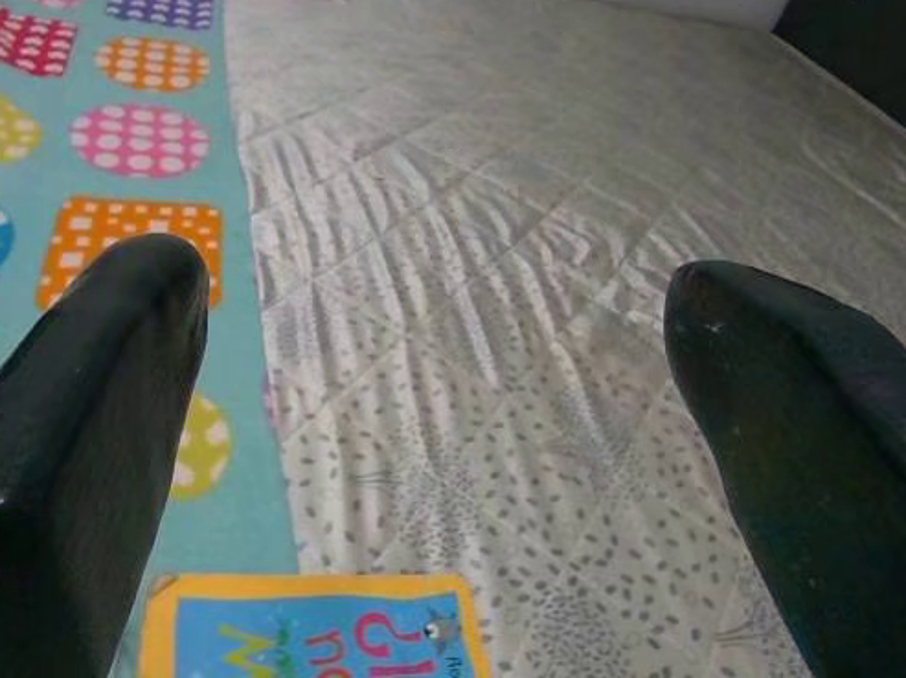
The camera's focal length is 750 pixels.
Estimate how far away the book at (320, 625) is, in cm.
39.1
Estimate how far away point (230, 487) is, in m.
0.440
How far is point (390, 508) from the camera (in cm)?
46.0
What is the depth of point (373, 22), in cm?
108.0
